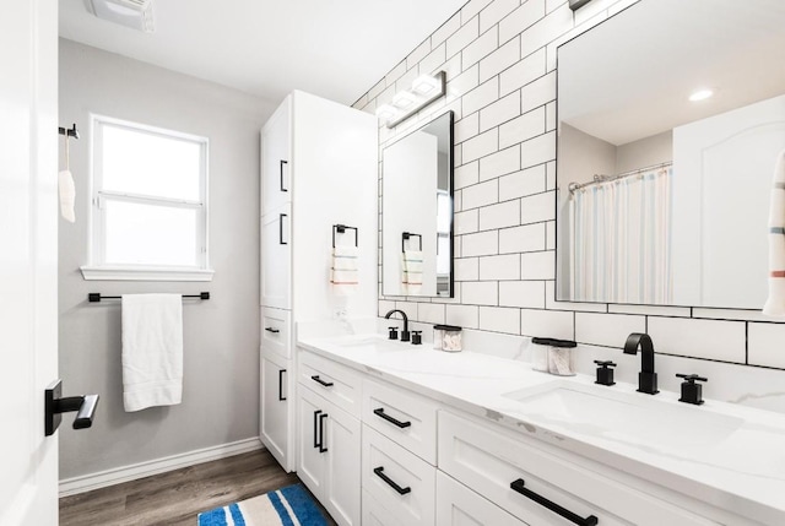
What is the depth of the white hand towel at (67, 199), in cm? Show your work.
Edge pixels: (65, 169), (68, 222)
Physical size ≈ 21.3 cm
Size in the image = √((68 - 65)² + (222 - 169)²) = 53 px
Focal length ≈ 390 px
Depth = focal length · physical size / size in the image = 390 · 21.3 / 53 = 156.7 cm
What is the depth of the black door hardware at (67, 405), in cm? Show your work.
Edge pixels: (53, 382), (53, 434)
Physical size ≈ 8.9 cm
Size in the image = 434 - 382 = 52 px
Depth = focal length · physical size / size in the image = 390 · 8.9 / 52 = 66.8 cm
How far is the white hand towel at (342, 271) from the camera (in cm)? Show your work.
Edge pixels: (344, 246), (344, 295)
Physical size ≈ 30.6 cm
Size in the image = 295 - 246 = 49 px
Depth = focal length · physical size / size in the image = 390 · 30.6 / 49 = 243.6 cm
